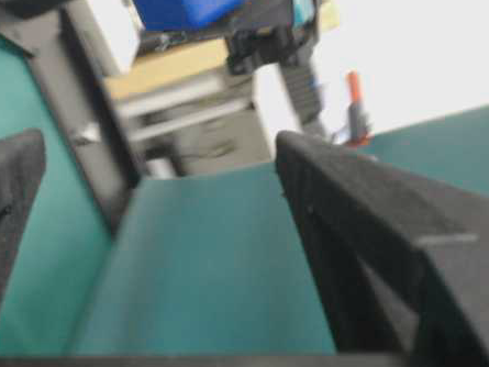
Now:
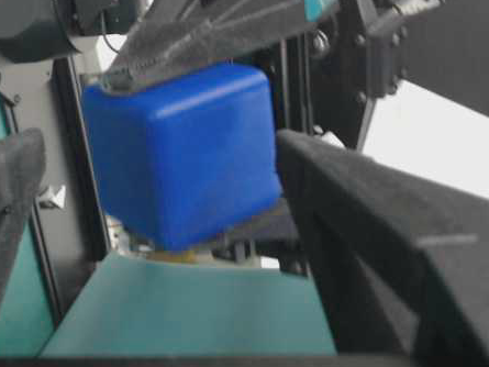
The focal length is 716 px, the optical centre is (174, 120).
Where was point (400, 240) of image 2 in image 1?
on the gripper
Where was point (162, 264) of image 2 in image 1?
[191, 177]
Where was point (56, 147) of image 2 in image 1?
[77, 91]
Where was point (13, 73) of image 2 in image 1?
[27, 27]
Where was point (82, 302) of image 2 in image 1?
[133, 220]
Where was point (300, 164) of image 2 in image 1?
on the gripper
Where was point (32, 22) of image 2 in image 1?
out of view
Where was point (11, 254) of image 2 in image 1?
on the gripper
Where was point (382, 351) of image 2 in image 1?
on the gripper
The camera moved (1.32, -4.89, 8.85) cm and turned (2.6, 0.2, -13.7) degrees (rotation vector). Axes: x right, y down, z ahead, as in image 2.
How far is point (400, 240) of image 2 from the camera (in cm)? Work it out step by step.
Match in image 1: it moves with the camera, so can't triangulate
Depth ~ 9.4 cm
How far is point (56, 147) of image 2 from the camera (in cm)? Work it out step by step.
Match in image 1: (77, 91)
Lens distortion: small
Without the rotation = (77, 91) rotated by (-2.6, -0.2, 13.7) degrees = (80, 101)
Parallax in y = 101 - 147 = -46 px
Pixels from centre = 101 - 120 = -19 px
Depth = (focal length * move down - pixels from centre * move ahead) / parallax = (716 * (-4.89) - (-19) * 8.85) / (-46) = (-3501.24 - (-168.15)) / (-46) = -3333.09 / (-46) = 72.5 cm
